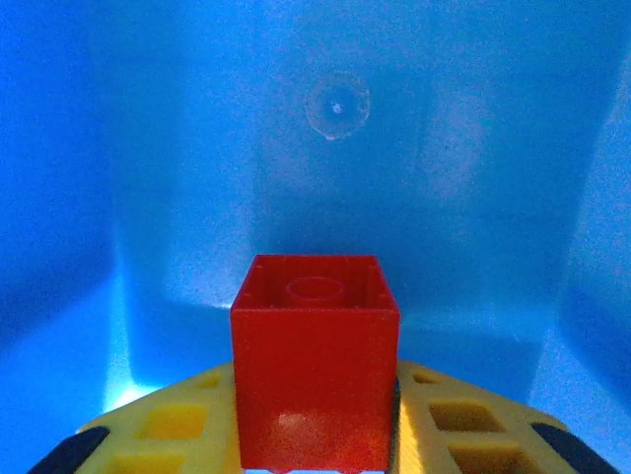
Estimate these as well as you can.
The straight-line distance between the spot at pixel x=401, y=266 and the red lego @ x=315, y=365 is 4 cm.
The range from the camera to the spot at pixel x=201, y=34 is 10 cm.
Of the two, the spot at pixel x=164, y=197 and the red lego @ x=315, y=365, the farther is the spot at pixel x=164, y=197.
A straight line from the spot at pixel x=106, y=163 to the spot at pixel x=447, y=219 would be 9 cm long.
